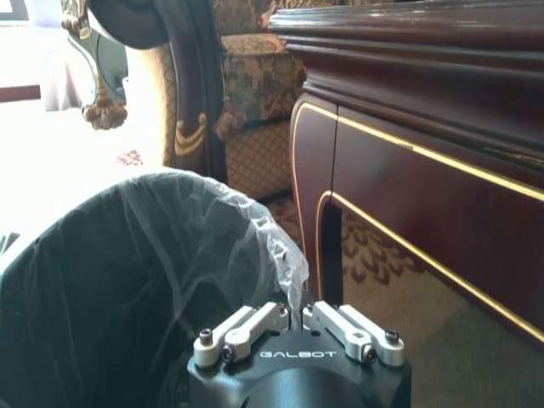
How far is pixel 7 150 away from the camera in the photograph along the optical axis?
1553mm

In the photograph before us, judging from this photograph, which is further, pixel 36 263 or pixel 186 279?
pixel 186 279

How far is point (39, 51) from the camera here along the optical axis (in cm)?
208.5

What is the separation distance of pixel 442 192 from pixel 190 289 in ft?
0.924

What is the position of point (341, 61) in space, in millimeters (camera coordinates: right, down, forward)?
(89, -153, 380)

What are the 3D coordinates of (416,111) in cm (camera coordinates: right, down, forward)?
(16.2, -8.5, 31.9)

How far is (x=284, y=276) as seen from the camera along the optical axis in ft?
0.677

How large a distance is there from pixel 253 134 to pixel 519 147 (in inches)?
29.24

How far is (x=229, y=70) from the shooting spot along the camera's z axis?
80.9cm

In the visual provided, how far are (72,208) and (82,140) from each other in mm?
1809

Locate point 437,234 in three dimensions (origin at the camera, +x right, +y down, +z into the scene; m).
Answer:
(0.188, 0.021, 0.324)

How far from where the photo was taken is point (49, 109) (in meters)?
2.188

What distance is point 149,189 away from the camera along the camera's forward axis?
237 mm

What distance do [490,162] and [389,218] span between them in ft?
0.415

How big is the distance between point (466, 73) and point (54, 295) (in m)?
0.385

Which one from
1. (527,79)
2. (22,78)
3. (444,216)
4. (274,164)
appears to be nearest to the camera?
(527,79)

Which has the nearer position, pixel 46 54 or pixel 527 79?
pixel 527 79

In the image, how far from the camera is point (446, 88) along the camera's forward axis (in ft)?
0.940

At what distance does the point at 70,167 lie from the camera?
4.510 feet

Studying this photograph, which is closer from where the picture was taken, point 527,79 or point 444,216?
point 527,79

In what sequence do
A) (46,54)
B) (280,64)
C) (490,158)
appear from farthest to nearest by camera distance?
(46,54) → (280,64) → (490,158)

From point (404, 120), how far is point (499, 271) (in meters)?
0.156

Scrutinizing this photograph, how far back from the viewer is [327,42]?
37.0 cm
